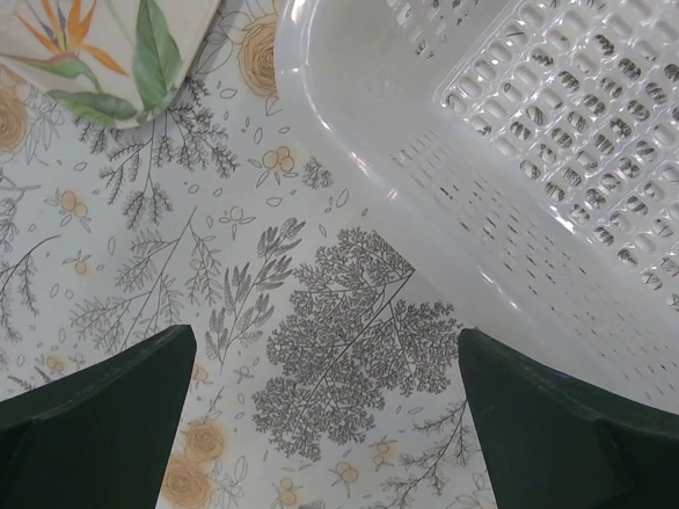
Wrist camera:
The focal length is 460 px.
- Which half of the frame is the worse place to drop a tool that must not touch the part of the leaf-patterned dish near (110, 58), left or right?
- Left.
- Assuming x increases rightward, does the leaf-patterned dish near (110, 58) have a larger x-coordinate than the image's centre pixel?
- No.
